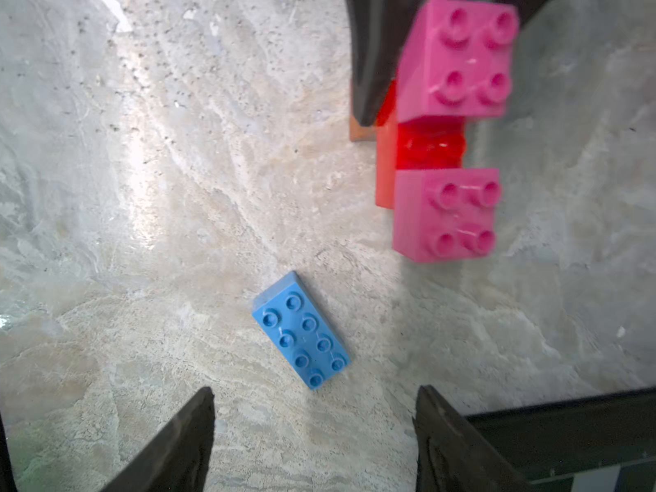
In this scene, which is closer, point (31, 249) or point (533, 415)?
point (31, 249)

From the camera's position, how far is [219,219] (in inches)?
6.24

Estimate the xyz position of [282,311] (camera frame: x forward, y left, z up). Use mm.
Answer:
(158, 27, -35)

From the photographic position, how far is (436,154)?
0.11m

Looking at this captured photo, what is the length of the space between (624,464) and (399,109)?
0.30 meters

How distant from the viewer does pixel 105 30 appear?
0.13m

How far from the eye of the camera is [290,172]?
0.527ft

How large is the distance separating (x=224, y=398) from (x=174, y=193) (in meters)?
0.13

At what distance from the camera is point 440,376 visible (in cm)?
21.5

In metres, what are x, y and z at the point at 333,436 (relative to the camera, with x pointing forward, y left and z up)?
(0.208, -0.003, -0.132)

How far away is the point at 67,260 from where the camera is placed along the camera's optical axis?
0.15m

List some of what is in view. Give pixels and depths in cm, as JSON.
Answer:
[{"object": "blue brick", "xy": [301, 331], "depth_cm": 16.2}]

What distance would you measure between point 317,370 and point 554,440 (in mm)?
190

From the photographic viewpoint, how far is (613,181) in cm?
21.1

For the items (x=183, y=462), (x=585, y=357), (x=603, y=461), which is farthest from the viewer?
(x=585, y=357)

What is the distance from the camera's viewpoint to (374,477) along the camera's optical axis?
225 mm

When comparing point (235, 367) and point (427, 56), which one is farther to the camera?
point (235, 367)

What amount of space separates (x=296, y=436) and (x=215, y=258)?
0.14 meters
